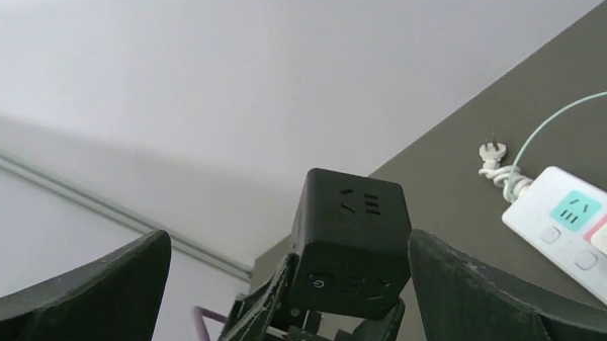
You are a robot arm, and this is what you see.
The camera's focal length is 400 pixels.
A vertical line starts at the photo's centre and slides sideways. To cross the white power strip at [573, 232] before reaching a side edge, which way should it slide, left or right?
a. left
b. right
b.
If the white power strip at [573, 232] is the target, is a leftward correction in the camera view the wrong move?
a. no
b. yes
b.
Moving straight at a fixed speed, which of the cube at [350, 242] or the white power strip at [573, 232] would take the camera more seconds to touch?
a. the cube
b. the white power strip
b.
